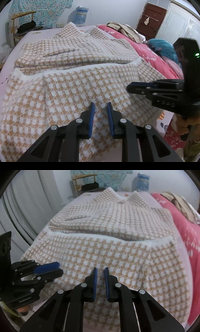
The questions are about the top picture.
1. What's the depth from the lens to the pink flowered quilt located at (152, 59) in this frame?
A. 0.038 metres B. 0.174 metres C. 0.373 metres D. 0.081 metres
C
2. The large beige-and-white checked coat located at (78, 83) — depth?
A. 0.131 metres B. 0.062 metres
A
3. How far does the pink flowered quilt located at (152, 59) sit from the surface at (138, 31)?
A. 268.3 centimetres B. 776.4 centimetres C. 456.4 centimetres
A
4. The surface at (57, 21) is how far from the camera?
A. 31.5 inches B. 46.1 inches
B
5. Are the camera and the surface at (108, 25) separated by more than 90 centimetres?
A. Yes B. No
B
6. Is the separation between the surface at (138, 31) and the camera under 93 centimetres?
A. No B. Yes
A
